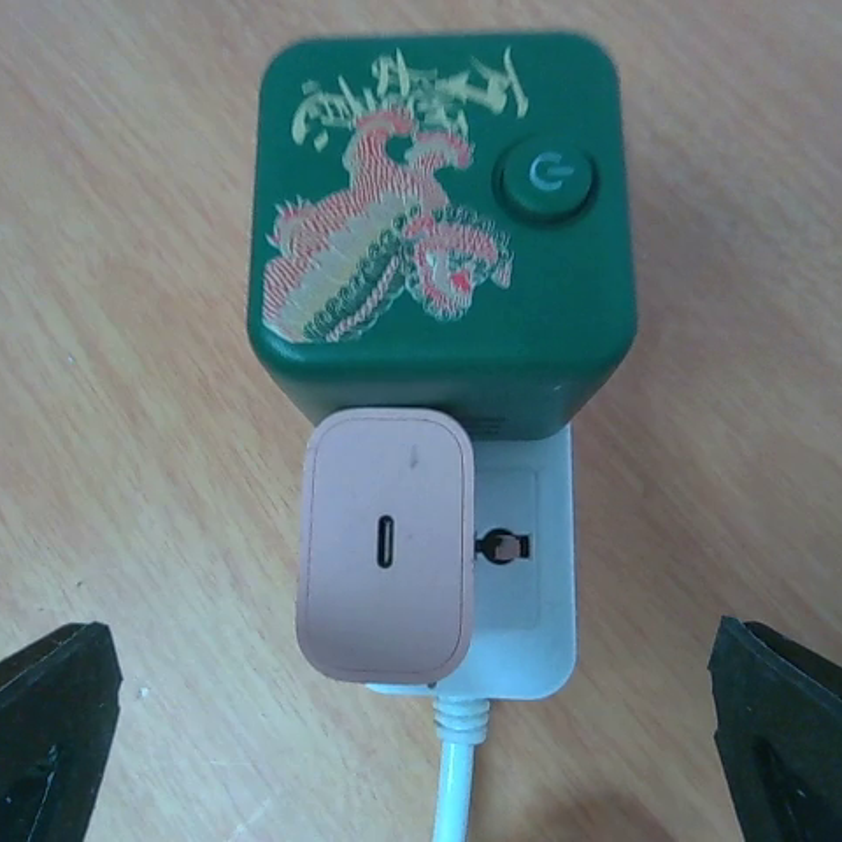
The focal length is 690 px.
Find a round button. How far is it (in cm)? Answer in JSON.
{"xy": [546, 176], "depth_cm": 9.6}
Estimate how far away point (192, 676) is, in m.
0.18
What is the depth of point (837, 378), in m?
0.17
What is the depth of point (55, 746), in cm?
8.0
